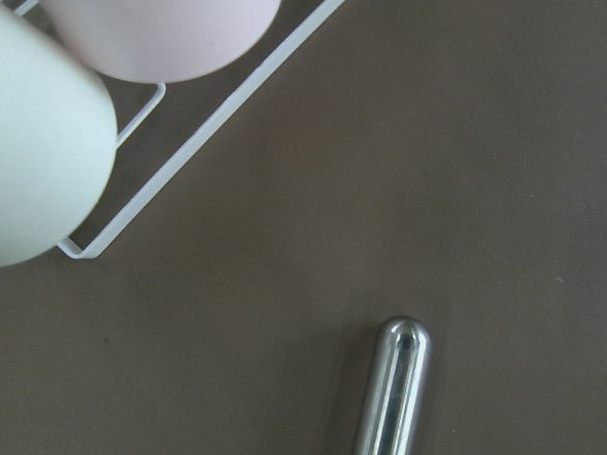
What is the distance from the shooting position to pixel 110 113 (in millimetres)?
152

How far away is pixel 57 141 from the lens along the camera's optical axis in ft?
0.425

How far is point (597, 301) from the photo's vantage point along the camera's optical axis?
219 millimetres

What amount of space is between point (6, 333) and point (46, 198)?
135 millimetres

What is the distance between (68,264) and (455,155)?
19.3 cm

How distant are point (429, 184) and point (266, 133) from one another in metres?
0.082

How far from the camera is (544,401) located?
21.7 centimetres

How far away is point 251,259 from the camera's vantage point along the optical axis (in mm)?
228

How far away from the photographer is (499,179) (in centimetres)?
22.5

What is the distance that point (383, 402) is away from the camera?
20.6cm

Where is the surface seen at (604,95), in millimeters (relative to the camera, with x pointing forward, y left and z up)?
(225, -144, 63)

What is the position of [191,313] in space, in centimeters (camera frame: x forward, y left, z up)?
(22.8, 5.3, -4.1)

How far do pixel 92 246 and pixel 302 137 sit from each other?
11.0 cm

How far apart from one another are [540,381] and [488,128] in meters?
0.121

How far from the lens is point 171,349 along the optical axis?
22.7cm

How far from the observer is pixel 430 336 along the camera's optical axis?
22.1cm

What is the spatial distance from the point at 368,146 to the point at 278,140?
0.143 ft

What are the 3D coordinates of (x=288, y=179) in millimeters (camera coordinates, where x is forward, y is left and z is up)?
(230, 7, 23)
